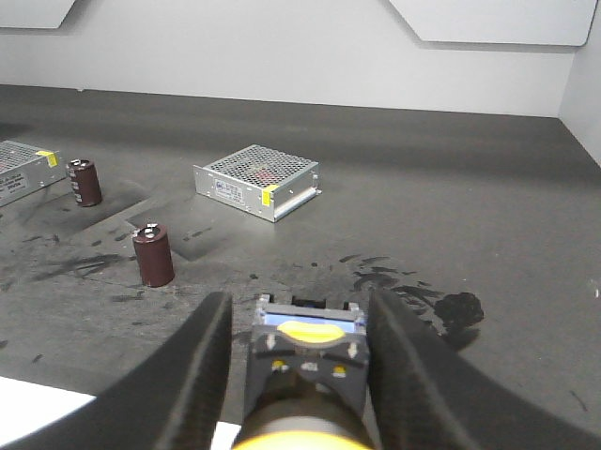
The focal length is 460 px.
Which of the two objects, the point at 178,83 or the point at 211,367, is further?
the point at 178,83

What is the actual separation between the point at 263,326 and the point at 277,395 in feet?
0.06

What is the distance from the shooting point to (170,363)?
83 mm

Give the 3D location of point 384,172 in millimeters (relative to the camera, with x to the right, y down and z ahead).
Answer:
(119, -54, 651)

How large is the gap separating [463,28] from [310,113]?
30.1cm

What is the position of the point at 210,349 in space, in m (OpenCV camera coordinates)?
(-0.018, 0.027, 0.093)

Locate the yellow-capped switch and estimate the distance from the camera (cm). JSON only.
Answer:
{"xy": [305, 352], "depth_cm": 10.6}

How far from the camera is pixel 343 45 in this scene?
87.2 centimetres

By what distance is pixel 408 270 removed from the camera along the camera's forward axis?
45.0 cm

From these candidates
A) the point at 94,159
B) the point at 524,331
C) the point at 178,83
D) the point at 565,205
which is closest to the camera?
the point at 524,331

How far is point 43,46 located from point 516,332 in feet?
3.48

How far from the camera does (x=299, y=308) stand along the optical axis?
12.0 centimetres

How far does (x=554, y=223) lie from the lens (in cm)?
52.5

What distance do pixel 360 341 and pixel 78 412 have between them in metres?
0.07

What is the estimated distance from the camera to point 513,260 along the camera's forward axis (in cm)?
46.4

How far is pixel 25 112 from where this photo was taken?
88.9 cm

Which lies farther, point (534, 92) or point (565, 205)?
point (534, 92)

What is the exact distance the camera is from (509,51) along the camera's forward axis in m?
0.82
